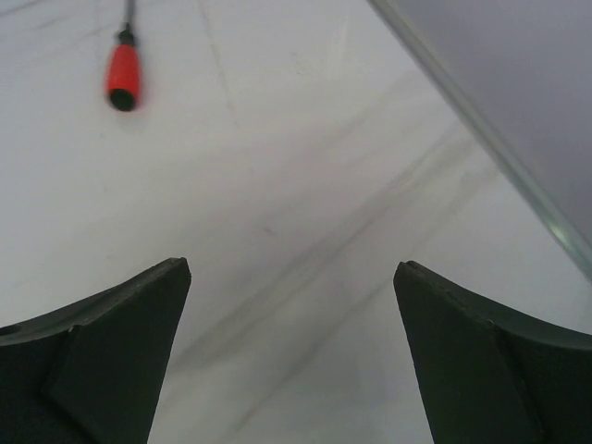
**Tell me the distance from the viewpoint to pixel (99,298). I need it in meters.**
0.097

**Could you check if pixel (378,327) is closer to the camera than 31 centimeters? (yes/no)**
yes

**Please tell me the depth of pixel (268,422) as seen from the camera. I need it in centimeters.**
17.1

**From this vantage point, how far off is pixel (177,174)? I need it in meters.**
0.239

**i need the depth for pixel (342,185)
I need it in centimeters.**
24.9

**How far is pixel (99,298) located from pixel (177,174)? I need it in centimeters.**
15.3

